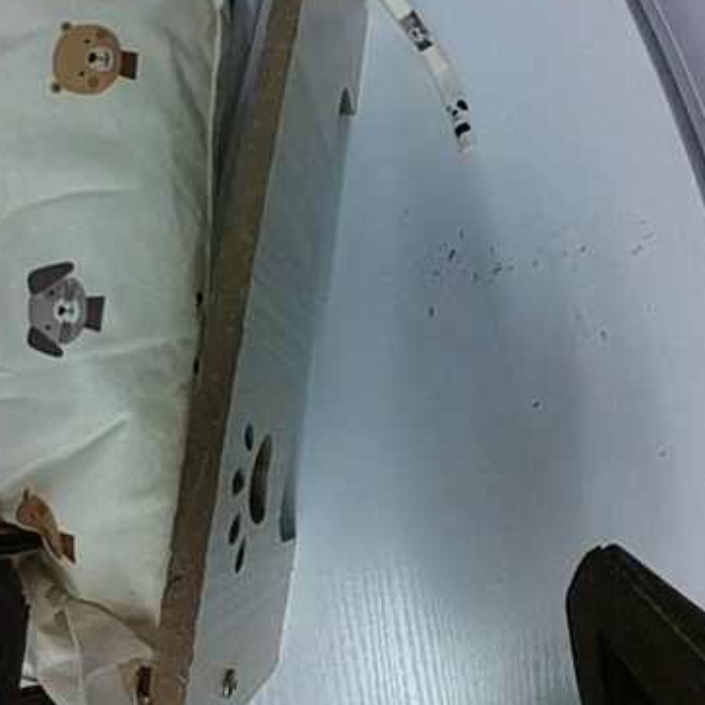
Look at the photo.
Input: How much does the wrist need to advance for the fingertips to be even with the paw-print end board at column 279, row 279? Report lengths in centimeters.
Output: 15.6 cm
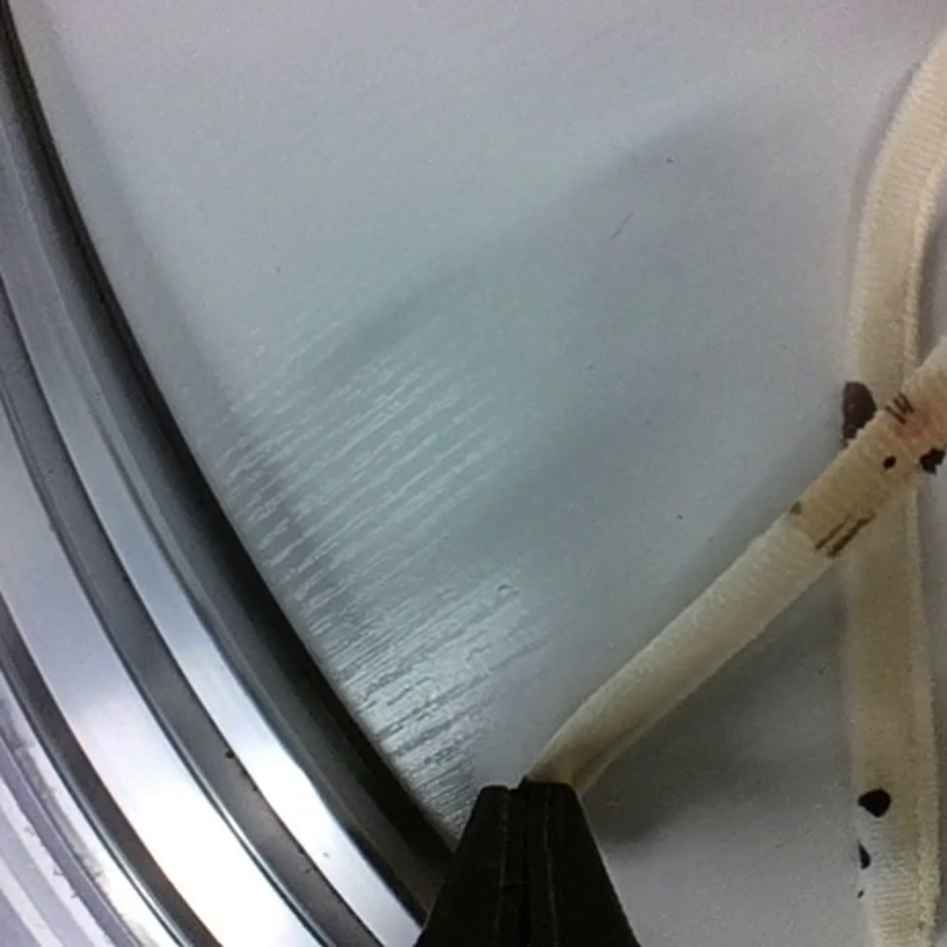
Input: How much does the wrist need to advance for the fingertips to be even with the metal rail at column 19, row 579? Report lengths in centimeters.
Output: 2.2 cm
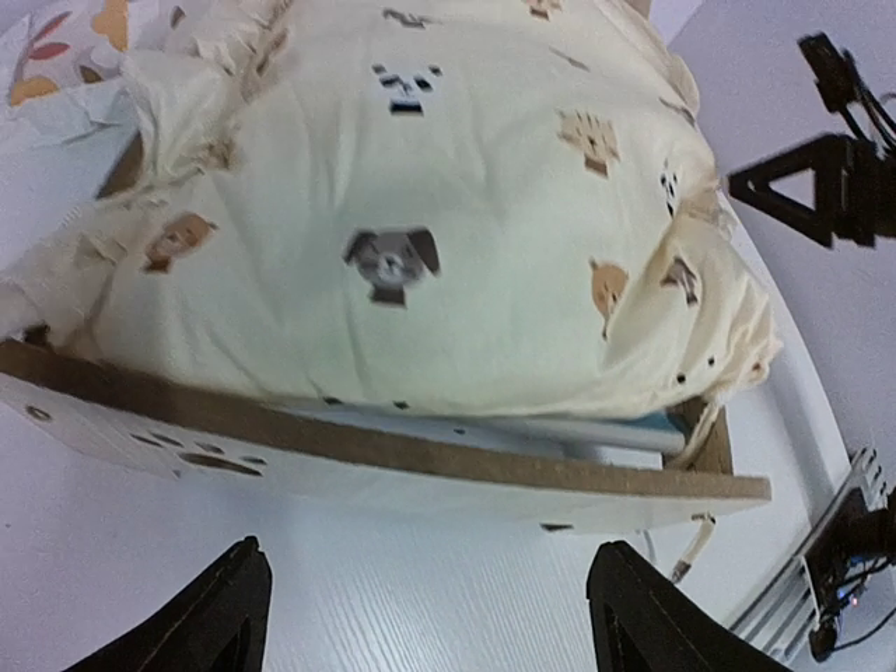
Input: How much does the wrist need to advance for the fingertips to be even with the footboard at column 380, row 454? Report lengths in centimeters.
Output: 5.7 cm
